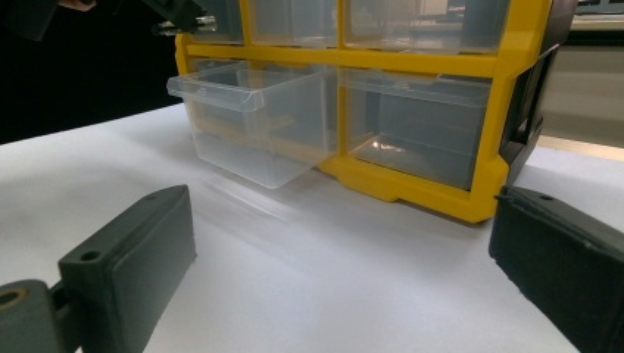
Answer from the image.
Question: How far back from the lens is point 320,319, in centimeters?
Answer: About 17.3cm from the camera.

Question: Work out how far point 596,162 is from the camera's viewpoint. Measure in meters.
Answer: 0.309m or so.

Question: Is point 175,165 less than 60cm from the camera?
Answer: yes

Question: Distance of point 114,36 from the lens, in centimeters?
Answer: 81.6cm.

